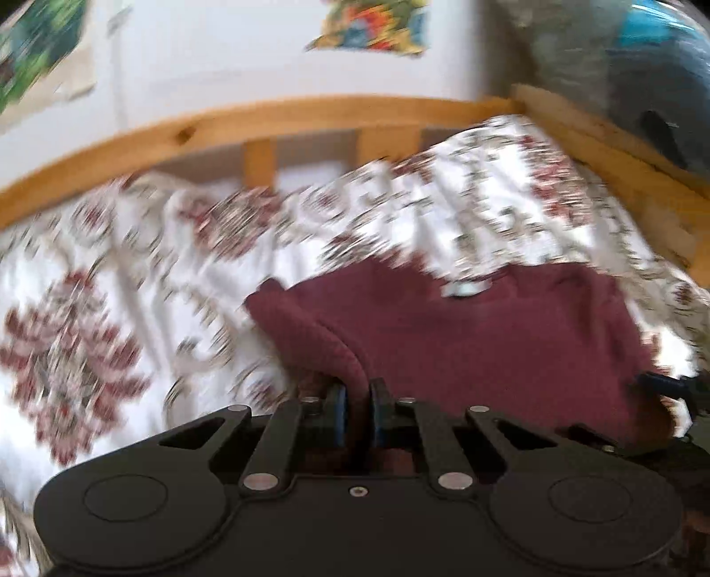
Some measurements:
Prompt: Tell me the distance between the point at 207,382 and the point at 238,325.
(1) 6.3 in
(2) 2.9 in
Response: 2

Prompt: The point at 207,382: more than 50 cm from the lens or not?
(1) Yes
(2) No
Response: 2

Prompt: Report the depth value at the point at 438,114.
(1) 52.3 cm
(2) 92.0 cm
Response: 1

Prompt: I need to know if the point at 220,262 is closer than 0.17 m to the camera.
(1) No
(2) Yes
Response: 1

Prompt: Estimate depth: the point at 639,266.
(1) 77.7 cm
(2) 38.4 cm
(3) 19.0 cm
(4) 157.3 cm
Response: 2

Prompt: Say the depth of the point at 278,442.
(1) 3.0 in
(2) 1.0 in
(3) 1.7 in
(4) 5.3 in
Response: 1

